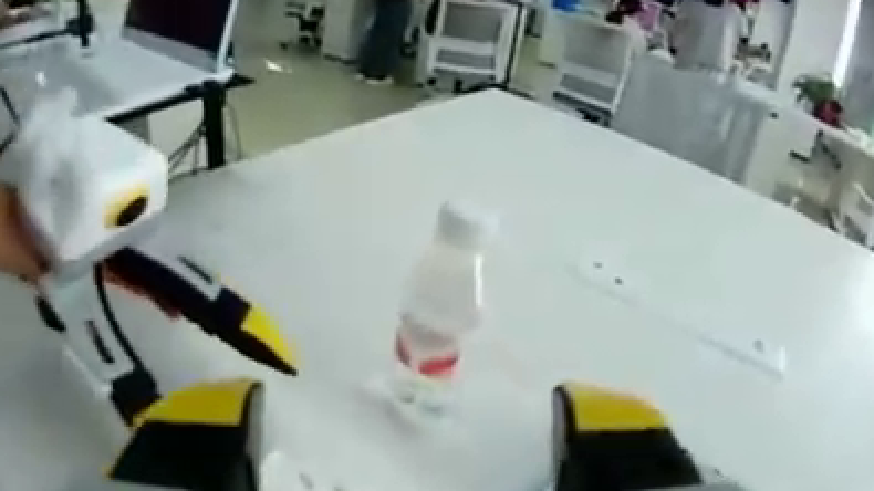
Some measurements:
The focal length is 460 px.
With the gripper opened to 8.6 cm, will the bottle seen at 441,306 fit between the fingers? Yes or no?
Yes.
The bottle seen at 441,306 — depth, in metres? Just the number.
0.254
